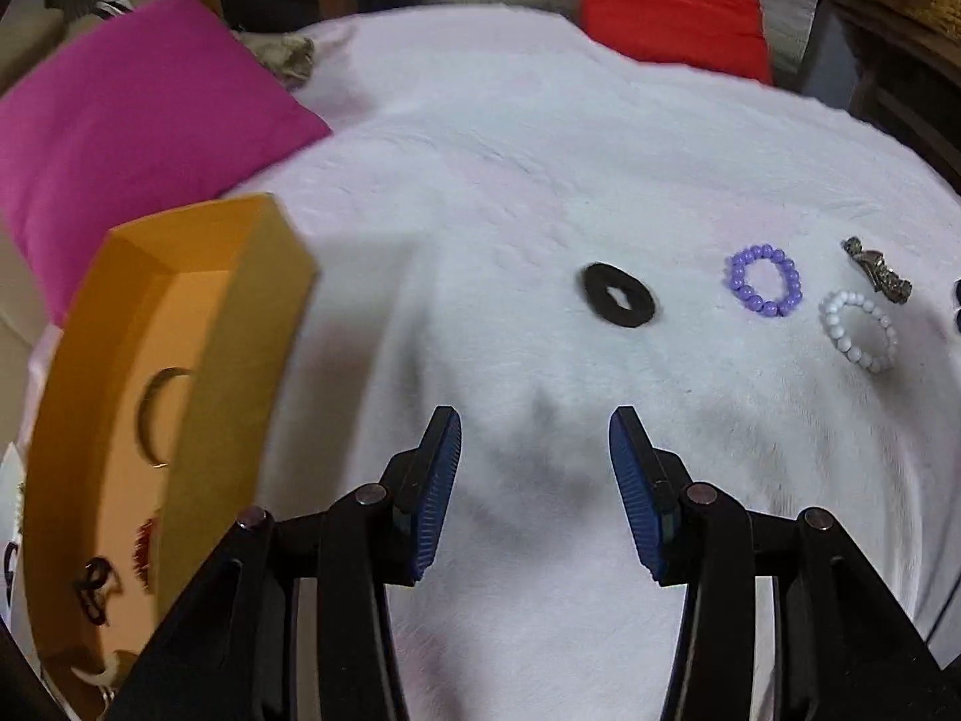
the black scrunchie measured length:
1.9 inches.
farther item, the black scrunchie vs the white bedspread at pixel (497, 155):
The white bedspread.
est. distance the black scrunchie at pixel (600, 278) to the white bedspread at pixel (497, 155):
6.0 inches.
